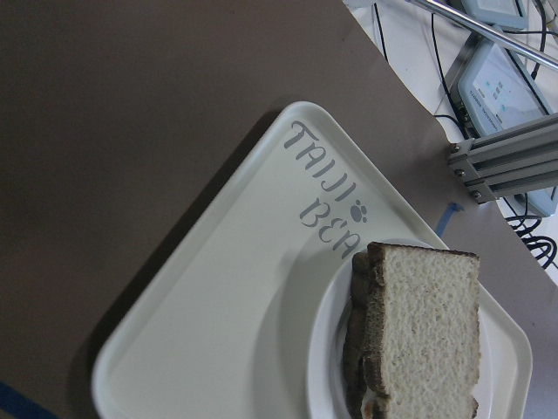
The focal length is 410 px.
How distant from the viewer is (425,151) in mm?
411

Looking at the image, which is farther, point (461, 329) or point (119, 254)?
point (461, 329)

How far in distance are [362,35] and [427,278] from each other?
0.788 ft

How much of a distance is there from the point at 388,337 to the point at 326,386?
66 mm

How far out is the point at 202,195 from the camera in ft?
0.896

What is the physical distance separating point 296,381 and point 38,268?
181 mm

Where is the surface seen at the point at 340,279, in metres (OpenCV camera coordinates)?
(0.047, 0.053, 0.314)

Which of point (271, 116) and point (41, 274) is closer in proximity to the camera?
point (41, 274)

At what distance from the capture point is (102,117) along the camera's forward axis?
9.73 inches

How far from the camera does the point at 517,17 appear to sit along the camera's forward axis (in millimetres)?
760

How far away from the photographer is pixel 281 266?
0.974 ft

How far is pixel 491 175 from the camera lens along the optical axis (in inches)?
16.25

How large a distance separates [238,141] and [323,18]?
0.155 meters

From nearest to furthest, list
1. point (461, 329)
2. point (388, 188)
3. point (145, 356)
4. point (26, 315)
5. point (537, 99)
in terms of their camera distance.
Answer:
point (26, 315) → point (145, 356) → point (461, 329) → point (388, 188) → point (537, 99)

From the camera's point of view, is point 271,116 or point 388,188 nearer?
point 271,116

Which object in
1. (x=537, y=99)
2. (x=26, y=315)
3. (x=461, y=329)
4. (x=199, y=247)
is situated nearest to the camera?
(x=26, y=315)

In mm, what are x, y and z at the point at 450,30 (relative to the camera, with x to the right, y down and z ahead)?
(290, -308, 686)

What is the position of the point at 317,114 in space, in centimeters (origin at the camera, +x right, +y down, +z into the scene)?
(3.1, -7.9, 33.1)

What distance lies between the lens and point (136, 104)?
0.260 metres

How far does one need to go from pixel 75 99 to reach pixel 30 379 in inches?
6.16

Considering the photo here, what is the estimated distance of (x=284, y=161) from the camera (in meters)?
0.315

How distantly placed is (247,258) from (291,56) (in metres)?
0.173

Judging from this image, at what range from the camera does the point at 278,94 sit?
32.2 cm
